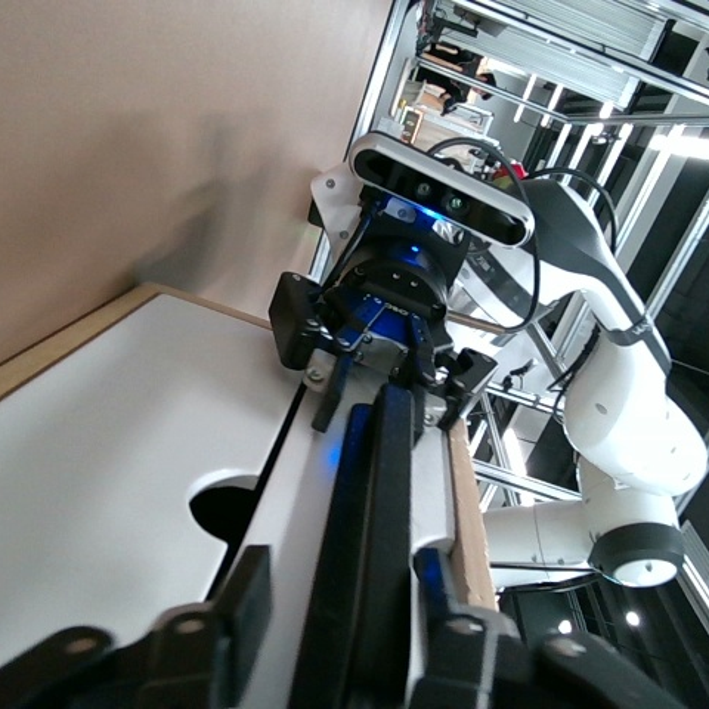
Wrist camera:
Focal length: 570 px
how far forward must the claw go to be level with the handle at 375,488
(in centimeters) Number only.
2.3
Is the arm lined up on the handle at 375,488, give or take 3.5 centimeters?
yes
